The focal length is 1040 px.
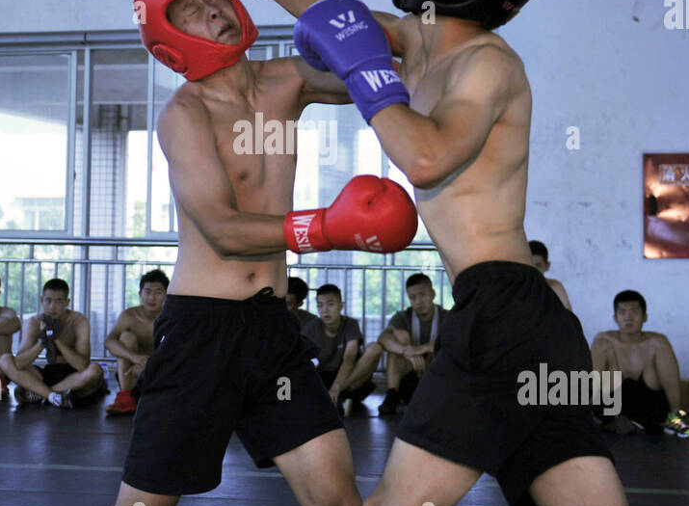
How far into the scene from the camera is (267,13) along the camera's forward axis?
778 centimetres

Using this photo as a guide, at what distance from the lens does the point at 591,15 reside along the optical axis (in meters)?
7.56

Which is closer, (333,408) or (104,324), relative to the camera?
(333,408)

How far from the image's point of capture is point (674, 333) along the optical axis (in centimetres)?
752

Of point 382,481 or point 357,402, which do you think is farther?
point 357,402

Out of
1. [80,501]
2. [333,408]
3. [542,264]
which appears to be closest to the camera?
[333,408]

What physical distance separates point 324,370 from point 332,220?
16.0 ft

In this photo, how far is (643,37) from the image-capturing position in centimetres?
751

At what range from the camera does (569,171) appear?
7606mm

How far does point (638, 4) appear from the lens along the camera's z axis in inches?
295

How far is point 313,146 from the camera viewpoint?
8064mm

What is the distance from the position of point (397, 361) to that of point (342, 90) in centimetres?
445

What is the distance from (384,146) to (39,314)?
5.74 m

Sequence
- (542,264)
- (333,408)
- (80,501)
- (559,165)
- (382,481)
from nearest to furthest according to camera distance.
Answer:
1. (382,481)
2. (333,408)
3. (80,501)
4. (542,264)
5. (559,165)

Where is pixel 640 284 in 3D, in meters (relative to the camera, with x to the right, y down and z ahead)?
(2.10, 0.22, 7.55)

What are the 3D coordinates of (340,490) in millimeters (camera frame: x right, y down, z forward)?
(-10, 523, 2342)

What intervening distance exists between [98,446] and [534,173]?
3822 millimetres

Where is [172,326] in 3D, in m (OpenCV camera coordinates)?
(-0.40, 0.17, 2.43)

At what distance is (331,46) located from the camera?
2028mm

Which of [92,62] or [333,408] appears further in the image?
[92,62]

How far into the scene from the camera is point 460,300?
204cm

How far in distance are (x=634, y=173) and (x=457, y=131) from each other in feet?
19.6

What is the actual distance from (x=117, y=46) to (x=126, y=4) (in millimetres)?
372
